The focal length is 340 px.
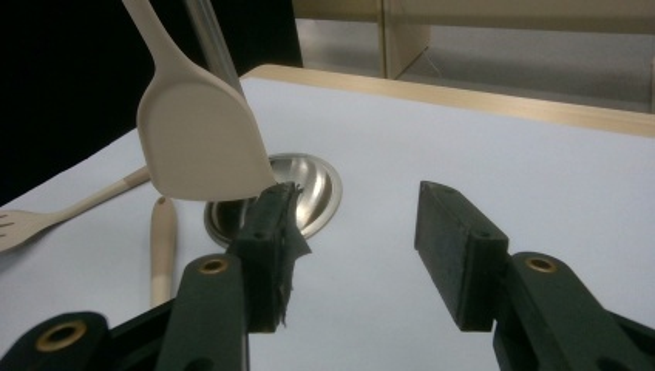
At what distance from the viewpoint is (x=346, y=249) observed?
29.8 cm

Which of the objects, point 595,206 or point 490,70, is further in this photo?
point 490,70

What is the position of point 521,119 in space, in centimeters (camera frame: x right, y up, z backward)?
(23.2, 7.8, -39.8)

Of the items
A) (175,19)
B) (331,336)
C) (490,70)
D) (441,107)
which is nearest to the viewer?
(331,336)

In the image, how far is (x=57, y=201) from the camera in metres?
0.40

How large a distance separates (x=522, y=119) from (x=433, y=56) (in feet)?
6.31

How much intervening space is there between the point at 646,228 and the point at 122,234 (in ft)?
1.55

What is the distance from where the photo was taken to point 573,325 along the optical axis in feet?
0.17

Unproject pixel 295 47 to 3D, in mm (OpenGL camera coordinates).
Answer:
(-132, 588, -1426)

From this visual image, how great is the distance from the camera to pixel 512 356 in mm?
66

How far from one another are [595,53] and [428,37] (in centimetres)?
91.1

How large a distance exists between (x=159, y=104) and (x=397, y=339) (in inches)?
9.53

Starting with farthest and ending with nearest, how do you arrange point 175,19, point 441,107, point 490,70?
point 490,70 → point 175,19 → point 441,107

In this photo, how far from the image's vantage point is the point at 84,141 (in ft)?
2.57

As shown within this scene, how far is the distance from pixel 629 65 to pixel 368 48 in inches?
55.08

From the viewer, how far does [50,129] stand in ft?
2.40

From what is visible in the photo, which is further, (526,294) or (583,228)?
(583,228)

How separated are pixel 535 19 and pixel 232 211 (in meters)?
1.56

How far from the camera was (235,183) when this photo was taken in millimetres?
276

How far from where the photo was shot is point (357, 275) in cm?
27.7

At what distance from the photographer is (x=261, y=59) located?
51.18 inches

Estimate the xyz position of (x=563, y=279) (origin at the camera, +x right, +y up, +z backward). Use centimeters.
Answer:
(4.5, -1.8, -6.3)

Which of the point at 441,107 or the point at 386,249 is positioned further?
the point at 441,107
